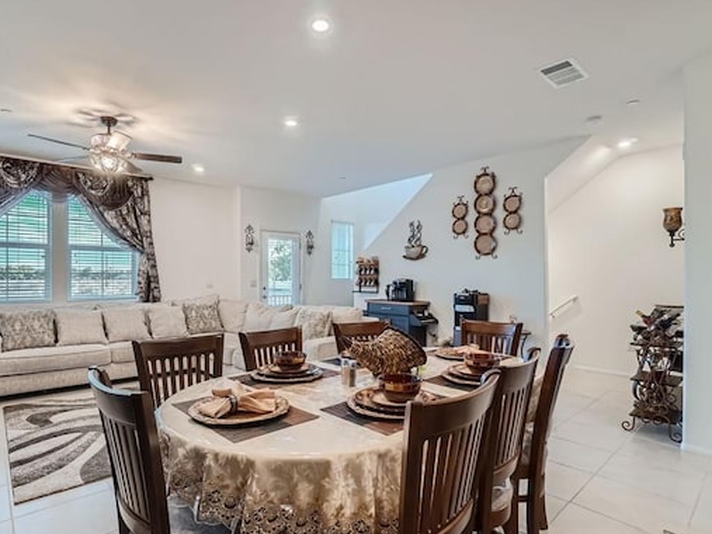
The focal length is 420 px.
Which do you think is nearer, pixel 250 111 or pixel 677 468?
pixel 677 468

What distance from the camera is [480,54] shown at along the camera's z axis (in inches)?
116

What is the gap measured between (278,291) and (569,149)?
16.5 ft

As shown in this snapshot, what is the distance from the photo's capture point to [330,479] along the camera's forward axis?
1158 mm

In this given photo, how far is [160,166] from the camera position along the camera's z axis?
574 cm

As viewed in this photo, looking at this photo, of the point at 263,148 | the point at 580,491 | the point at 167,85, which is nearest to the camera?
the point at 580,491

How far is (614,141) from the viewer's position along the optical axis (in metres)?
4.97

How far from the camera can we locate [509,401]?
153cm

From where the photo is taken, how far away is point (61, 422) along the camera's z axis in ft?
11.5

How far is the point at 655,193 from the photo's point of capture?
5.33 meters

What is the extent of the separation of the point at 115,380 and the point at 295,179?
150 inches

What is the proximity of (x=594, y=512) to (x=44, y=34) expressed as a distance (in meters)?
4.31

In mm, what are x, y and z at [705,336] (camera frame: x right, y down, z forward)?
(2542, 512, 3178)

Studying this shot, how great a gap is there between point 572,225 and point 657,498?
4130mm

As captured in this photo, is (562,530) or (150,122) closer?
(562,530)

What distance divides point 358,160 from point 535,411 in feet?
14.0

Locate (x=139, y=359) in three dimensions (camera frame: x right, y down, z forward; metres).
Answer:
(-1.02, 0.43, 1.91)

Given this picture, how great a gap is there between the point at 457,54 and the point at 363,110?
3.77 feet

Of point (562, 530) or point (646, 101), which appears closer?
point (562, 530)

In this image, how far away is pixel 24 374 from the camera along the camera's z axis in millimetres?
4140

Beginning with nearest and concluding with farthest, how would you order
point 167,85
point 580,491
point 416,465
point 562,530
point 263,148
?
1. point 416,465
2. point 562,530
3. point 580,491
4. point 167,85
5. point 263,148

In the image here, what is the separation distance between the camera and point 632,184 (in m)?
5.49

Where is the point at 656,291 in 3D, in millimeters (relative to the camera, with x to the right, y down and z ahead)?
(3615, 304, 5247)
